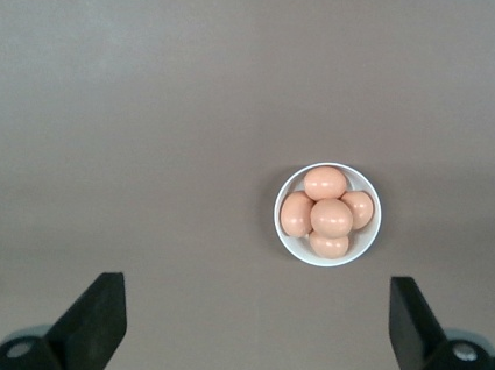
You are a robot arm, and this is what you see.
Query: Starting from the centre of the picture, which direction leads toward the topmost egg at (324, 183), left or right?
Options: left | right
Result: right
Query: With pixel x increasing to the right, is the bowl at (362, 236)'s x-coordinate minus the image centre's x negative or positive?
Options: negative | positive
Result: positive
